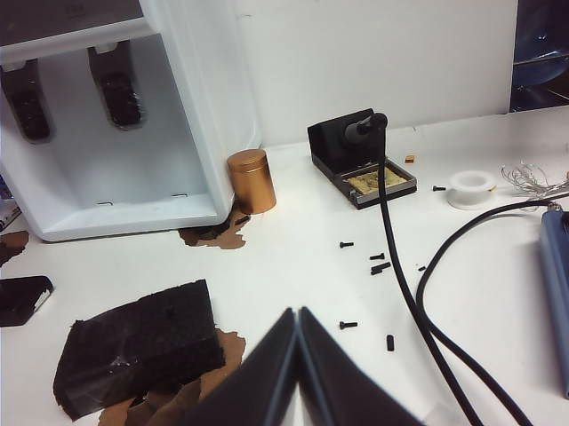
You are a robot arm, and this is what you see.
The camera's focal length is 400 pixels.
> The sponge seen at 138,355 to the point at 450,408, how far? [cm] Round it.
~19 centimetres
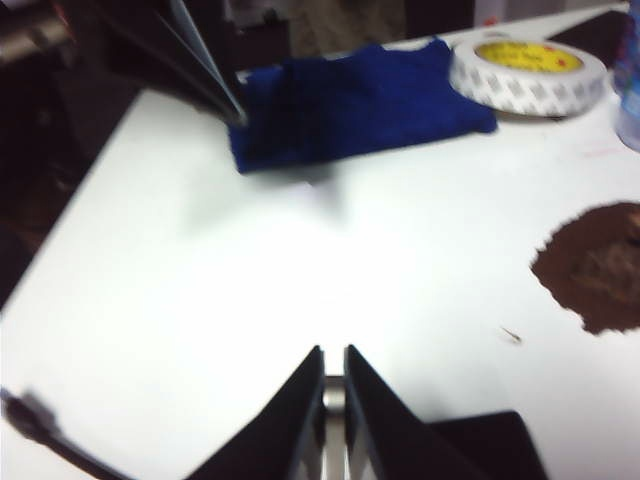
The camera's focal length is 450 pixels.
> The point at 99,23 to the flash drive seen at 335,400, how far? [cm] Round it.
~16 centimetres
